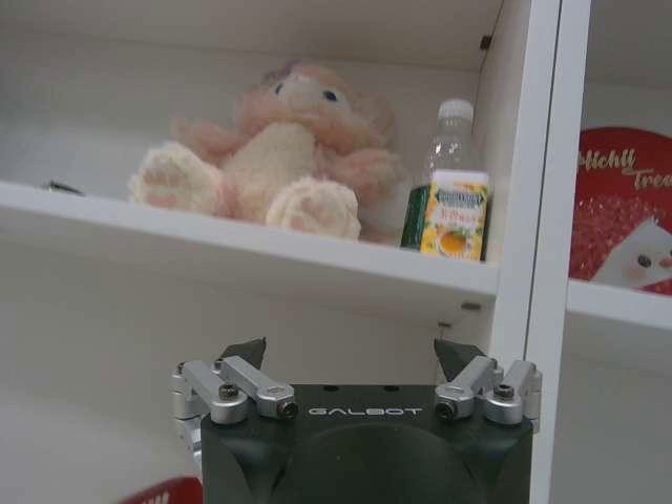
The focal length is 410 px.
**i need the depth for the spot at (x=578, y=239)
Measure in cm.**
39.2 centimetres

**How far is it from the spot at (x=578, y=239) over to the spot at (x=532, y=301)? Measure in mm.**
208 millimetres

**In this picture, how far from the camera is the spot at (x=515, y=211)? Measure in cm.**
24.5 centimetres

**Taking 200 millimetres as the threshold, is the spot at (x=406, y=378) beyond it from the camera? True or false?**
True

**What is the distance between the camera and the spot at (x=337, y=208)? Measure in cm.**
30.0 centimetres

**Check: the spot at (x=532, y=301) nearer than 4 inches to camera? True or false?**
False

